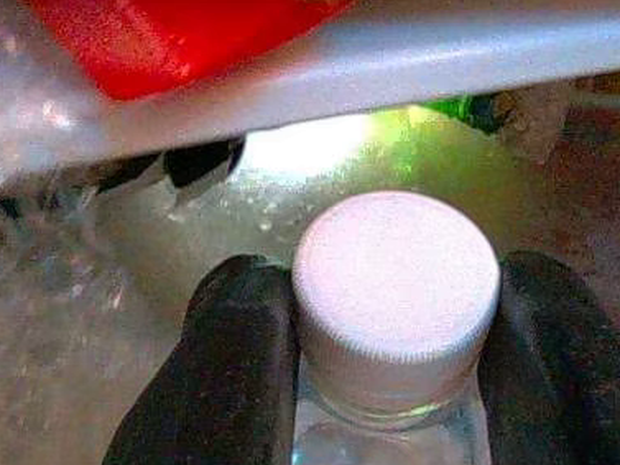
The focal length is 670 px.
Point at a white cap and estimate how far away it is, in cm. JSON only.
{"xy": [395, 275], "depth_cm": 9.0}
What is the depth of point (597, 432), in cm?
6.2
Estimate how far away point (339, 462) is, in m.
0.118
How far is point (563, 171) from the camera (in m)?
0.407
